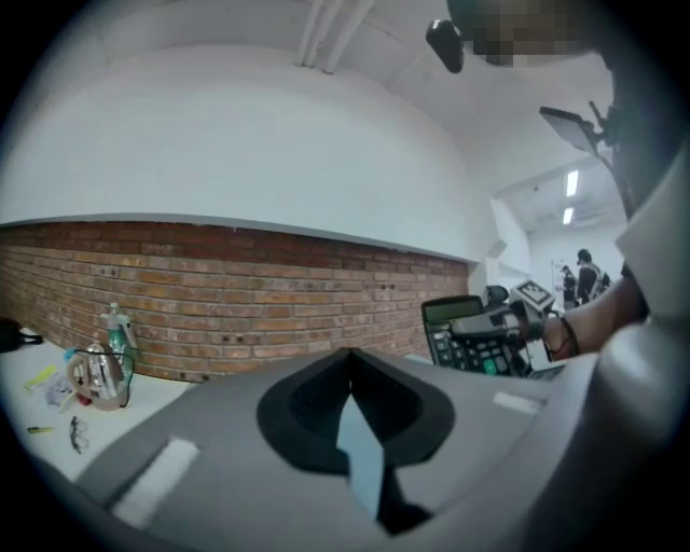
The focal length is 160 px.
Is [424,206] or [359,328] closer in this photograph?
[359,328]

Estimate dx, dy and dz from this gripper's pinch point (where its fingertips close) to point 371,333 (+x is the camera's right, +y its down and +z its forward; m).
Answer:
(0.121, 0.280, 0.743)

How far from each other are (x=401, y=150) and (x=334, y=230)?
0.836 m

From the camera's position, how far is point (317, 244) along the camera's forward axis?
763 millimetres

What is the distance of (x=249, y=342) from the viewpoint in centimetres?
58.6

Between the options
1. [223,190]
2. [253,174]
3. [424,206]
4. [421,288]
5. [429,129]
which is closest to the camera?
[223,190]

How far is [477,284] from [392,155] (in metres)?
1.366

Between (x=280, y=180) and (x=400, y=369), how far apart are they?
710 mm

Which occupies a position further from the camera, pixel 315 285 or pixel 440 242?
pixel 440 242

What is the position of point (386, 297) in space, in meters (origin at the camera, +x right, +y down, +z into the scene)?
(0.223, 0.142, 0.921)

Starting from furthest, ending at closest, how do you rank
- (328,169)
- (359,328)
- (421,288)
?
1. (421,288)
2. (359,328)
3. (328,169)

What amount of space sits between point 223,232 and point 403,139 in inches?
51.26

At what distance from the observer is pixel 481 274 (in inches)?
51.61

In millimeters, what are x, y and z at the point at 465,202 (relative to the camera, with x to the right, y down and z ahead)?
(1129, -678, 1305)

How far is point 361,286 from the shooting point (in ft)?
2.800

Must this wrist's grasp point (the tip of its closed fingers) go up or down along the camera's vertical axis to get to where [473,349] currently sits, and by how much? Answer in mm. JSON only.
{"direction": "down", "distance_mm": 61}

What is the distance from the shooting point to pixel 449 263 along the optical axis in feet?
4.162

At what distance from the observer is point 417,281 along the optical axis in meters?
1.057

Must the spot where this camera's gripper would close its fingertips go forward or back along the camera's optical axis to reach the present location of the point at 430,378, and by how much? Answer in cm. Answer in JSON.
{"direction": "back", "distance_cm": 4.6}

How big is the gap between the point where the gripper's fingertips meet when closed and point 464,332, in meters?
0.185

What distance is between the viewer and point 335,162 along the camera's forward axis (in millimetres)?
693

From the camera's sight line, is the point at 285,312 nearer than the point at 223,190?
No

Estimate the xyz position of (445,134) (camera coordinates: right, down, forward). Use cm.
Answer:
(118.2, -167.1, 144.0)

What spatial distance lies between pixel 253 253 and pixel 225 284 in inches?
6.67

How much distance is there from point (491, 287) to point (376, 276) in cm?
115.5

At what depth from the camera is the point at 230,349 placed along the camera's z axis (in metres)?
0.546

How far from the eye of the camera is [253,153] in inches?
20.73
